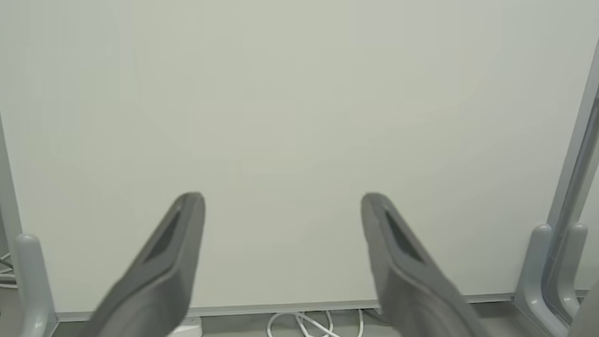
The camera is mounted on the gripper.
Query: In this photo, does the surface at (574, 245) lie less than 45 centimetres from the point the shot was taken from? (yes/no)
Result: no
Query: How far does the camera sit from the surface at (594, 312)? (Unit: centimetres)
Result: Approximately 58.2 centimetres.
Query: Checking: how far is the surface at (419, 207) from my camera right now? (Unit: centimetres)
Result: 77.1 centimetres.
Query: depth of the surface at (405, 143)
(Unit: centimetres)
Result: It's roughly 72.1 centimetres from the lens.
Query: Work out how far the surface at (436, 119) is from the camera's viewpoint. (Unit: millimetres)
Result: Approximately 713 millimetres.
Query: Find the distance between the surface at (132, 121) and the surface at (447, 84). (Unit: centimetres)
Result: It's about 51.7 centimetres.
